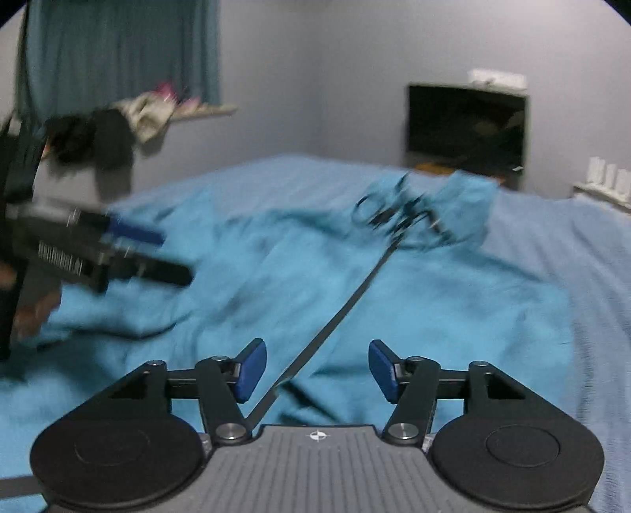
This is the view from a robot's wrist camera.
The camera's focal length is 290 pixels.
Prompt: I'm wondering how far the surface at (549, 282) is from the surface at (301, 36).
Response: It's about 286cm.

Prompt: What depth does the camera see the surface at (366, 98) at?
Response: Estimated at 205cm.

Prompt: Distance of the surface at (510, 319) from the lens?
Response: 30cm.

